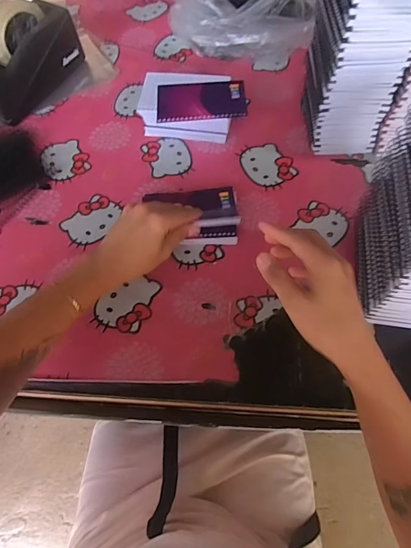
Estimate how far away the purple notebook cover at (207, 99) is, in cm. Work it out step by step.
Edges: (156, 104), (246, 98)
Actual span ≈ 13.1 cm
Apparent span = √((246 - 156)² + (104 - 98)²) = 90 px
Focal length ≈ 380 px
Distance from the camera = focal length · actual span / apparent span = 380 · 13.1 / 90 = 55.3 cm
